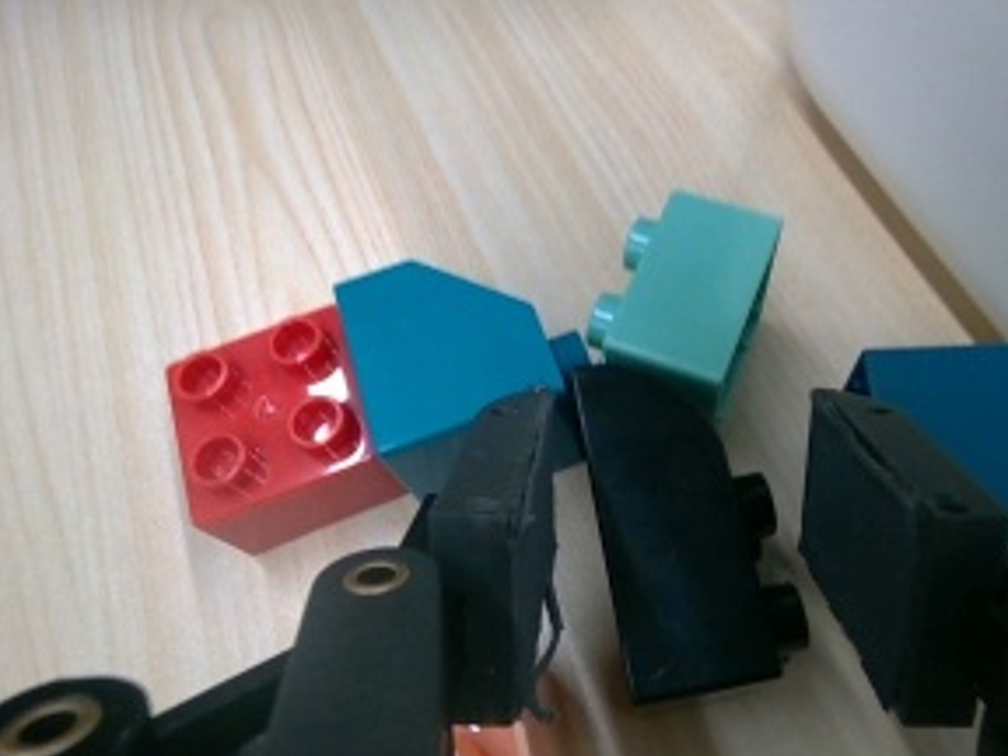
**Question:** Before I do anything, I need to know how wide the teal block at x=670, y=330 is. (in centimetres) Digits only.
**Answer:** 2.0

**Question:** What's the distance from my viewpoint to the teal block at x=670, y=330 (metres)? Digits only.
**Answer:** 0.114

